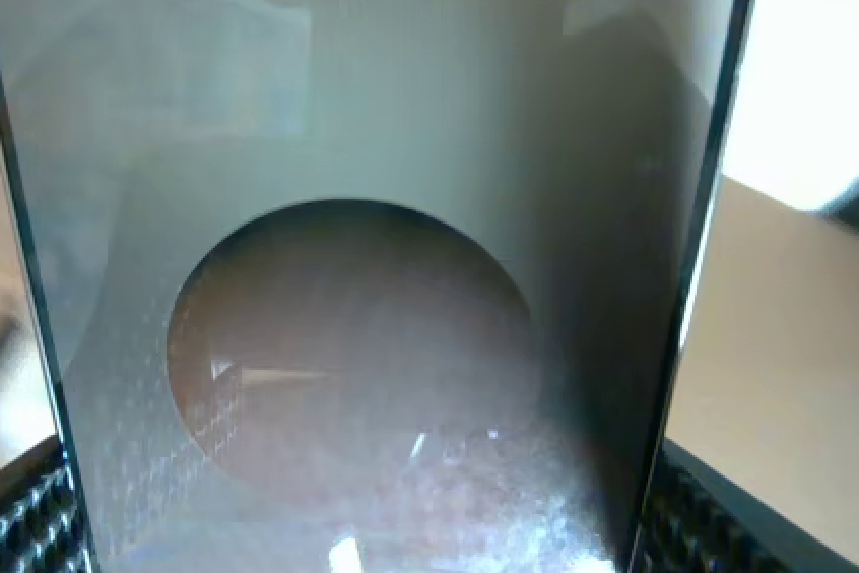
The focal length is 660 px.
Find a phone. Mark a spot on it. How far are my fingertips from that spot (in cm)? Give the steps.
Where the fingertips would meet: at (365, 472), depth ~ 9.5 cm
Phone: at (360, 118), depth ~ 7.3 cm
Ahead = object depth - fingertip depth = 7.3 - 9.5 = -2.2 cm
Right of the fingertips ~ 0.0 cm
Down from the fingertips ~ -4.7 cm
Distance = sqrt(ahead**2 + right**2 + down**2) = sqrt((-2.2)**2 + 0.0**2 + (-4.7)**2) = 5.2 cm
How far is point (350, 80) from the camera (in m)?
0.072
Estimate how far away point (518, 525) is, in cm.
9.2
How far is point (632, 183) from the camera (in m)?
0.074
